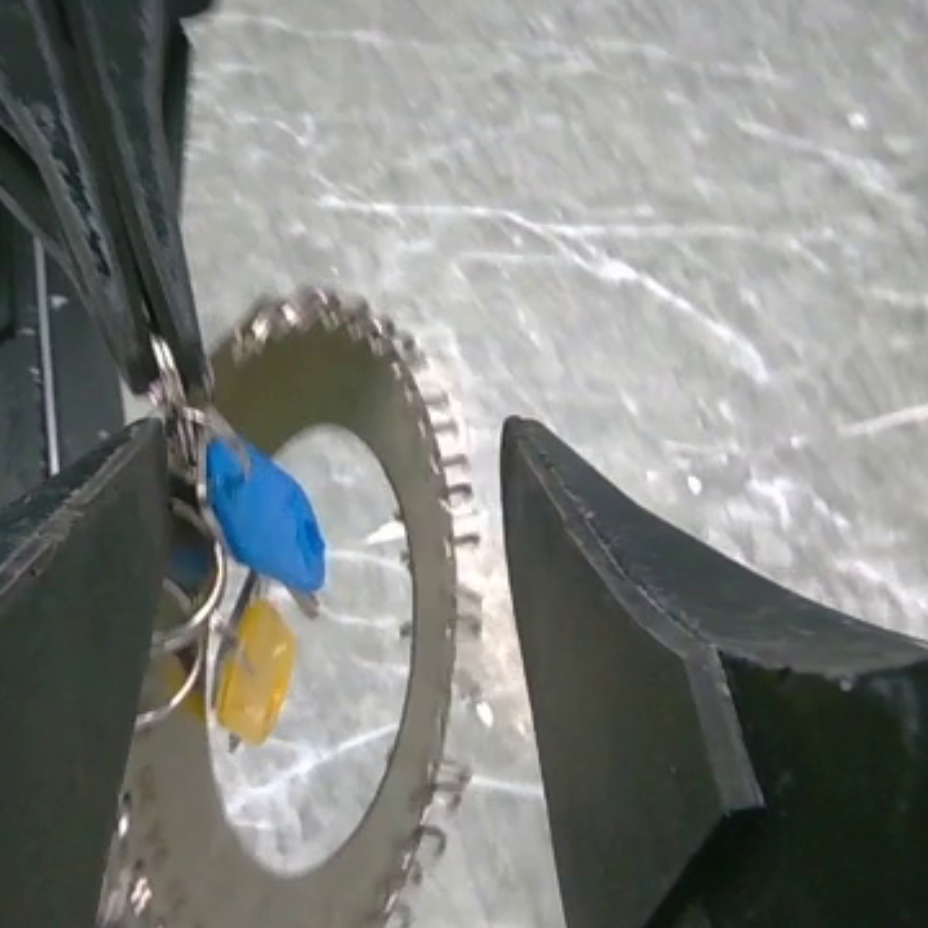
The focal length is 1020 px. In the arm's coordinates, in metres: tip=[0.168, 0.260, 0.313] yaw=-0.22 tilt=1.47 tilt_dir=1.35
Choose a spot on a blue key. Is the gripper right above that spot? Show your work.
Blue key: at (266, 514)
Spot straight below the gripper: (387, 789)
Gap right in the picture ≈ -0.012 m
Gap up in the picture ≈ -0.003 m
Picture right, in the arm's axes = (cos(yaw), sin(yaw)) = (cos(-0.22), sin(-0.22)) = (0.976, -0.218)
Picture up, in the arm's axes = (-sin(yaw), cos(yaw)) = (0.218, 0.976)
Move = gap right × picture right + gap up × picture up = -0.012 × (0.976, -0.218) + (-0.003) × (0.218, 0.976) = (-0.012, 0.000) m
Target = tip + move = (0.168, 0.260) + (-0.012, 0.000) = (0.156, 0.260) m
Length of the move = √((-0.012)² + 0.000²) = 0.012 m
Lined up (within 0.02 m)? 0.012 < 0.02, so yes
